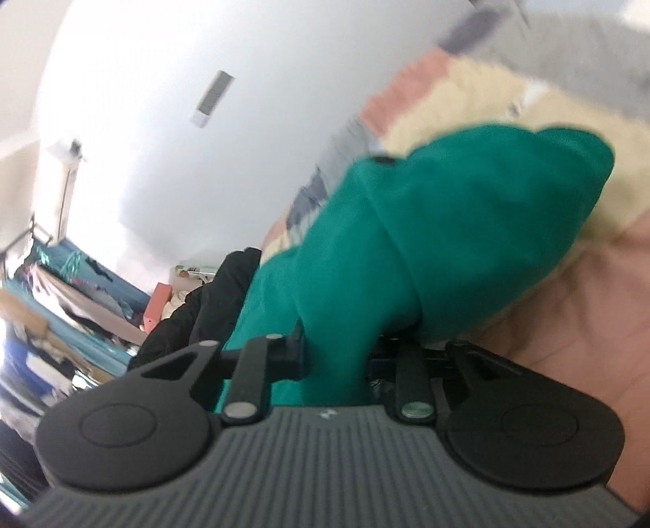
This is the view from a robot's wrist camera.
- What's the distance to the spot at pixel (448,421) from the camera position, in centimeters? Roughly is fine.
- About 5 centimeters
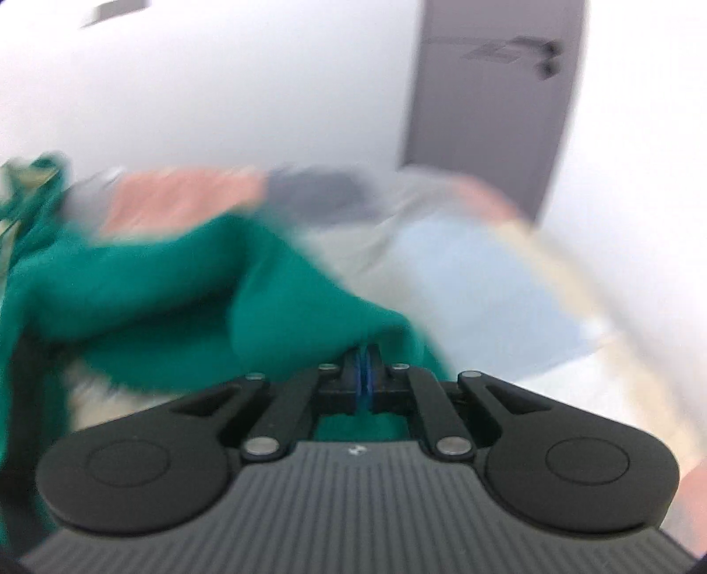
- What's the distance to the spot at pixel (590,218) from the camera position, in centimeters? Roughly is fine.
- About 70 centimeters
